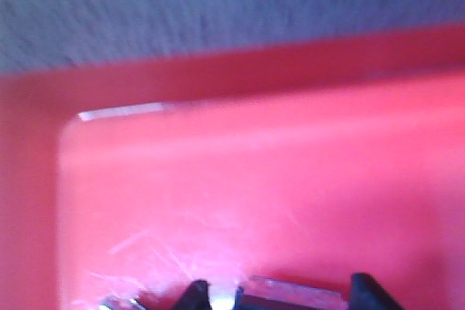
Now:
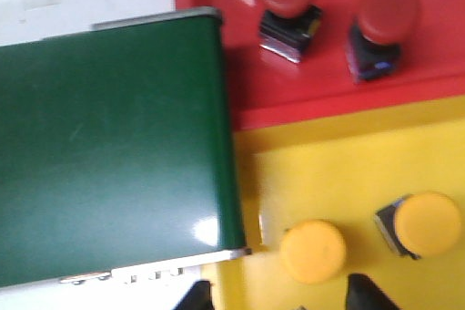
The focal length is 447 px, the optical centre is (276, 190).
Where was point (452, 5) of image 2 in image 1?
out of view
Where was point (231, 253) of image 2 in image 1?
out of view
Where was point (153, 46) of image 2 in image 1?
out of view
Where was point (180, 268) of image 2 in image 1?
out of view
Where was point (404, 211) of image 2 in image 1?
out of view
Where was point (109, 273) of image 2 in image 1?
out of view
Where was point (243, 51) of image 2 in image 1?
out of view
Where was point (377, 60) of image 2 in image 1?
out of view
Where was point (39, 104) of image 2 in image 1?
out of view
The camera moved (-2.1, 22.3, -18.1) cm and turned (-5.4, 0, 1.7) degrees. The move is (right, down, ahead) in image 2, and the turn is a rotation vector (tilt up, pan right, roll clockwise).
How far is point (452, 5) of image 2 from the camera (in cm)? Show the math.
Match in image 1: out of view, so can't triangulate
Depth by eye ≈ 34.7 cm
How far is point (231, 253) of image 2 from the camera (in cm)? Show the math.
Match in image 1: out of view, so can't triangulate
Depth by eye ≈ 26.5 cm
